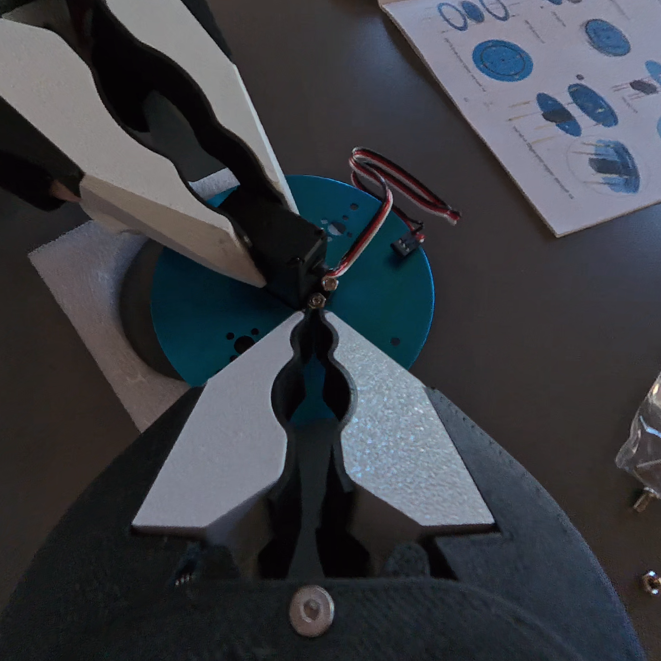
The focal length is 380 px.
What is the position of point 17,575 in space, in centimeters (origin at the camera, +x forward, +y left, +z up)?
(12.3, 10.9, -8.5)

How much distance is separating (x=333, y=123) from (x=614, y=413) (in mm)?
205

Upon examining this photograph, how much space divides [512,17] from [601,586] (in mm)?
345

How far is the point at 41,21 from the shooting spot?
121 mm

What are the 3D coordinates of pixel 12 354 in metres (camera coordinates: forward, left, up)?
(0.154, 0.136, -0.010)

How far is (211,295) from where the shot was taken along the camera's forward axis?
0.157m

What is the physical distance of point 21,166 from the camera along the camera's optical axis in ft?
0.379

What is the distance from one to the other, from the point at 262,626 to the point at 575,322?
0.187 m

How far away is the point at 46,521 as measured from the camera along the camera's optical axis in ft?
0.426

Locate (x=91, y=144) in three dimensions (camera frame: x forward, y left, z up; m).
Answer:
(0.108, 0.069, 0.053)

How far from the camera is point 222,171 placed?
7.66 inches

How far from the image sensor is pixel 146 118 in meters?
0.156

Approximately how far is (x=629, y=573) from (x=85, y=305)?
235 millimetres

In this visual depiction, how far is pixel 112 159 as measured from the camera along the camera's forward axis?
0.362 feet

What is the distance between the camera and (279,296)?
5.99 inches

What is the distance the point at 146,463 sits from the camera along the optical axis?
7.3cm
